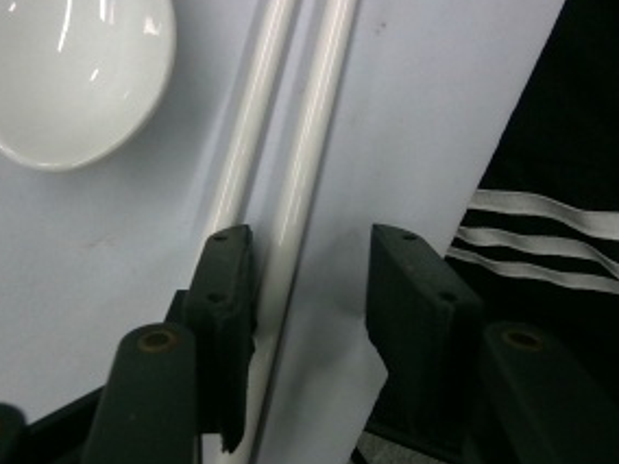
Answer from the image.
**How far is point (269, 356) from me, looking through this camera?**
11.2 centimeters.

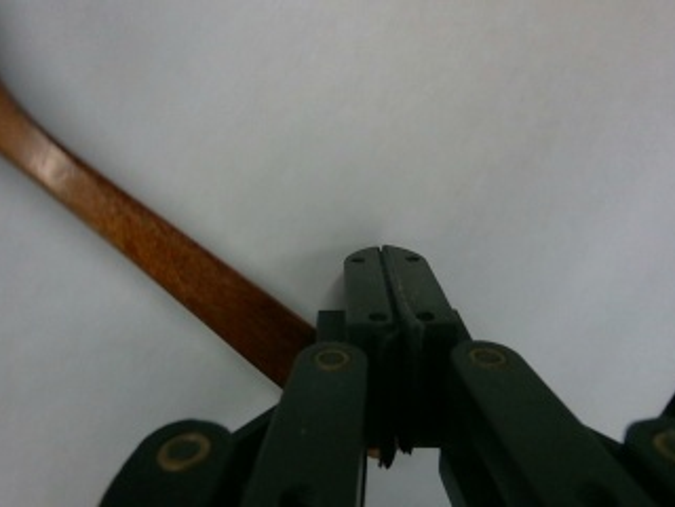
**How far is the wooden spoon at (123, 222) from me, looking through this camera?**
9.7 centimeters.

